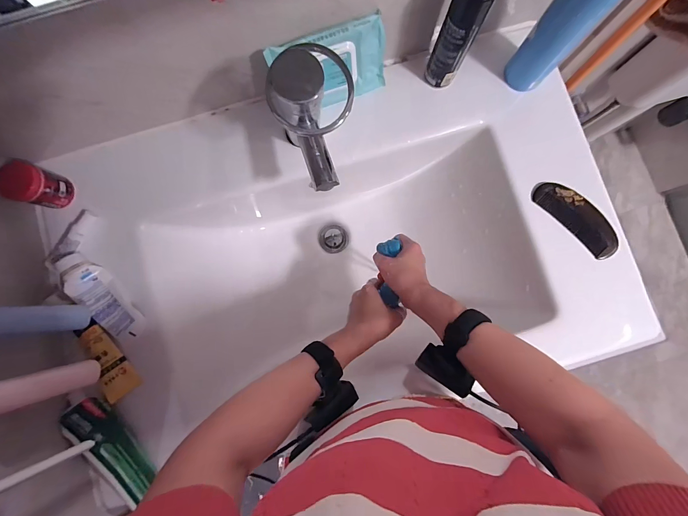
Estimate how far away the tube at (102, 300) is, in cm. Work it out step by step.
Edges: (58, 258), (142, 330)
Physical size ≈ 16.1 cm
Apparent size = √((142 − 58)² + (330 − 258)²) = 111 px
Focal length ≈ 310 px
Depth = focal length × physical size ÷ apparent size = 310 × 16.1 ÷ 111 = 45.0 cm
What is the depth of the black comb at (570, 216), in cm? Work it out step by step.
Edges: (541, 183), (616, 251)
Physical size ≈ 15.1 cm
Apparent size = √((616 − 541)² + (251 − 183)²) = 101 px
Depth = focal length × physical size ÷ apparent size = 310 × 15.1 ÷ 101 = 46.3 cm
